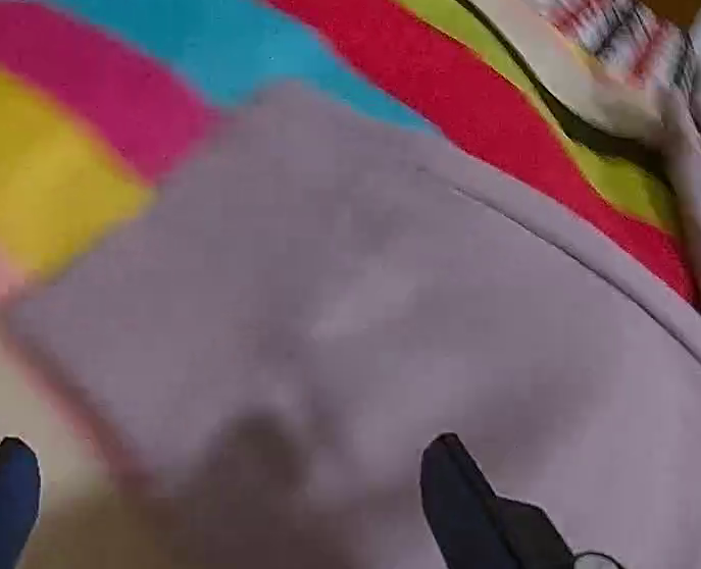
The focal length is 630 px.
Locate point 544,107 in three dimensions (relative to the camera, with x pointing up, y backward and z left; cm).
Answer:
(8.8, -30.1, -10.1)

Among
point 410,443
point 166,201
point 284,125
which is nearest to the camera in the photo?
point 410,443

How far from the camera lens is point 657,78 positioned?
105.8 cm

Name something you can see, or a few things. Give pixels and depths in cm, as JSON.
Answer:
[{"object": "lilac pants", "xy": [399, 330], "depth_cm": 16.6}, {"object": "striped blanket", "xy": [54, 125], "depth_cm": 17.5}]

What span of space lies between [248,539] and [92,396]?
0.167ft

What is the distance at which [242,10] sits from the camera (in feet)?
0.763

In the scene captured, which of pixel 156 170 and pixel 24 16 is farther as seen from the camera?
pixel 24 16

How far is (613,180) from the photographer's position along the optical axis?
0.288 metres

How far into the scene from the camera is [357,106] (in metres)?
0.221

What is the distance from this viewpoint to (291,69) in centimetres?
22.1

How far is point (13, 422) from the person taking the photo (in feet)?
0.441

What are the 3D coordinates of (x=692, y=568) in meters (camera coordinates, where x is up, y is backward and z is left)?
(-0.080, -0.150, -0.103)

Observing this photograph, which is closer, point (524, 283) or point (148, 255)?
point (148, 255)

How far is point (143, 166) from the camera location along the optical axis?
17.7cm

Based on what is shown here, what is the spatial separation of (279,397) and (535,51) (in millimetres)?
288

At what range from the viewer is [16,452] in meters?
0.096

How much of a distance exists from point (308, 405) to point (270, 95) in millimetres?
111

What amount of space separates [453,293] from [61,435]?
0.111 metres
